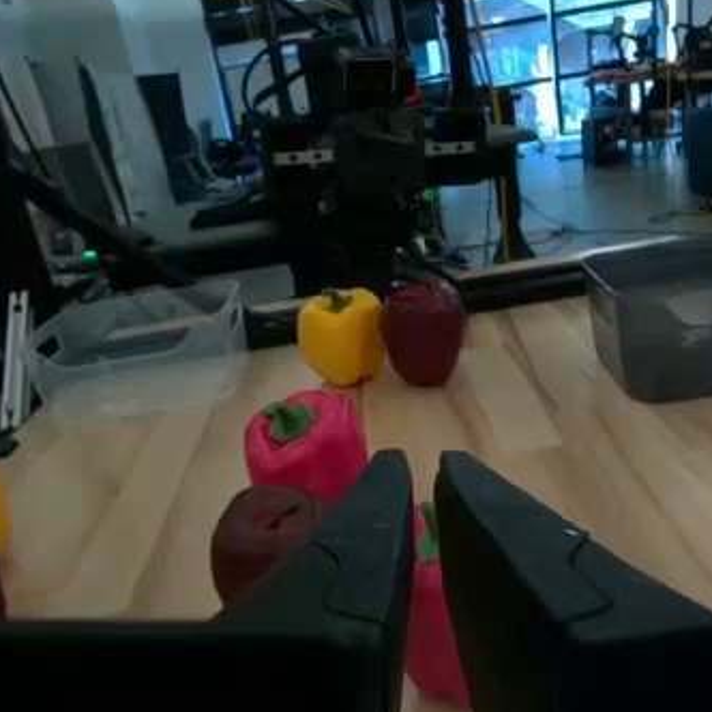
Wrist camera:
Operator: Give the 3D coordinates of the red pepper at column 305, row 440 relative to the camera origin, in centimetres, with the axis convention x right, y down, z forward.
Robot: (-3.1, 4.3, 38.4)
